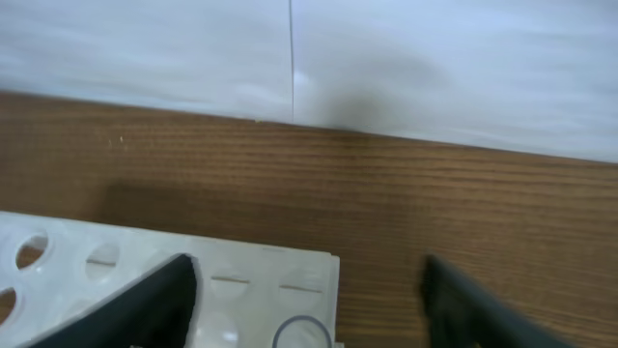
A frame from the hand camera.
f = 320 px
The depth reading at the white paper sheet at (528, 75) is 21.3 cm.
